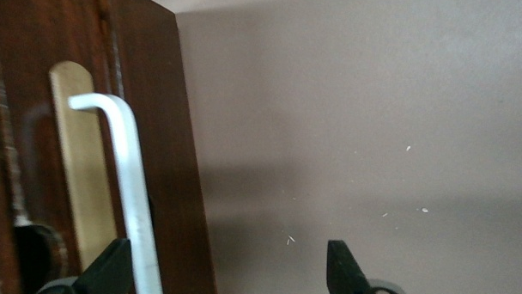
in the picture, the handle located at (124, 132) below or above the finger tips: Above.
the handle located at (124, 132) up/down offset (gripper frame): Up by 6 cm.
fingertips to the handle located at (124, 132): 9 cm.
